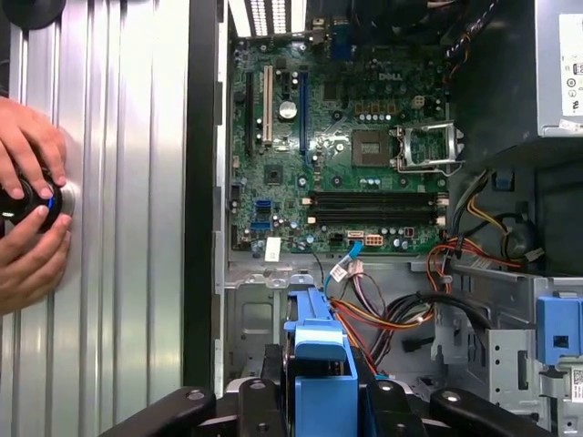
- What's the distance to the table at pixel (137, 181) from the camera position? No need to be exact.
- Roughly 43cm
- Which has more distance from the camera: pixel (351, 414) or pixel (414, 194)?
- Pixel (414, 194)
- The table at pixel (137, 181) from pixel (506, 415), distance? No need to be exact.
- Roughly 43cm
- Figure out whether pixel (464, 405) or pixel (572, 218) is nearer the camera.
- Pixel (464, 405)
- Can you tell me which is farther away, pixel (506, 415) or pixel (335, 304)?
- Pixel (335, 304)
- what is distance between pixel (335, 304) and pixel (464, 405)
No need to be exact.
- Roughly 28cm
- What's the length of the vector from pixel (351, 414) to pixel (414, 194)? No need to be exact.
- Roughly 33cm
